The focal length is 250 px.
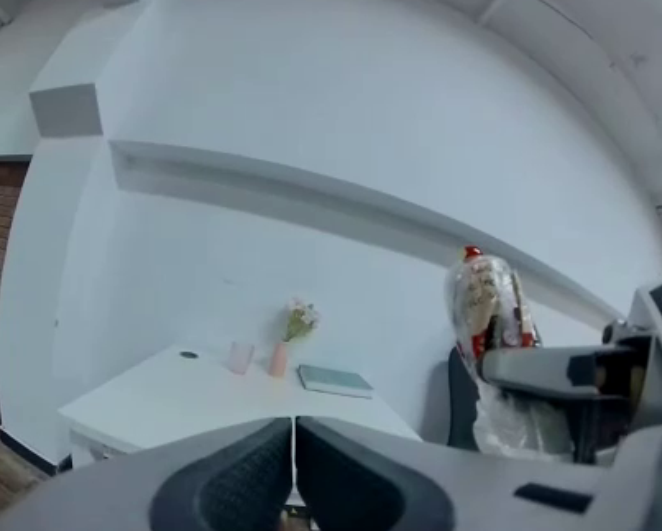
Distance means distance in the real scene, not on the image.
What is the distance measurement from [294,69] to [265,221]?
0.645 meters

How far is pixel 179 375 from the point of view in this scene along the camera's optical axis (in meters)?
0.567

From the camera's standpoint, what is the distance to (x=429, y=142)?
38.24 inches

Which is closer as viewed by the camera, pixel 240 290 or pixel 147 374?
pixel 147 374

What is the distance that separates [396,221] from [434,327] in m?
0.493

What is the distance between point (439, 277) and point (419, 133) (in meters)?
0.607

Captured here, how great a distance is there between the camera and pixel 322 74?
90.4 cm

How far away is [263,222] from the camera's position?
0.948 meters

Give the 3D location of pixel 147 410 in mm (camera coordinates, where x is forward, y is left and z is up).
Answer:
(362, 364, -291)

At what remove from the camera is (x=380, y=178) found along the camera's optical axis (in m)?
0.900

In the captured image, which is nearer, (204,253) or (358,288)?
(204,253)

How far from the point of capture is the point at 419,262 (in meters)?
1.075

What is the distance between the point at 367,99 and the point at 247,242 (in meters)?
0.756

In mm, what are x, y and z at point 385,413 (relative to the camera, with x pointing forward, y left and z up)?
(703, -184, -458)

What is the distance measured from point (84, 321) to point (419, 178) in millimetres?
1480

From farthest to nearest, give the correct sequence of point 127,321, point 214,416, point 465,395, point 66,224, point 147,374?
1. point 465,395
2. point 127,321
3. point 66,224
4. point 147,374
5. point 214,416

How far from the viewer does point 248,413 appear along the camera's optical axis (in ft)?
1.645

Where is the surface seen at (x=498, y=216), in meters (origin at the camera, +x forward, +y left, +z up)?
(1.018, -0.737, 0.223)

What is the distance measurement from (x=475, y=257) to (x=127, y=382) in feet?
2.316

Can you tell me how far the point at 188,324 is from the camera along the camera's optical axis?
84.3 centimetres

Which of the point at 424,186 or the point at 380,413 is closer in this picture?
the point at 380,413

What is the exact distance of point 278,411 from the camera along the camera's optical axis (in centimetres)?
55.2

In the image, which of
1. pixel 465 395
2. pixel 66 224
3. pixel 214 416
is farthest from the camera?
pixel 465 395
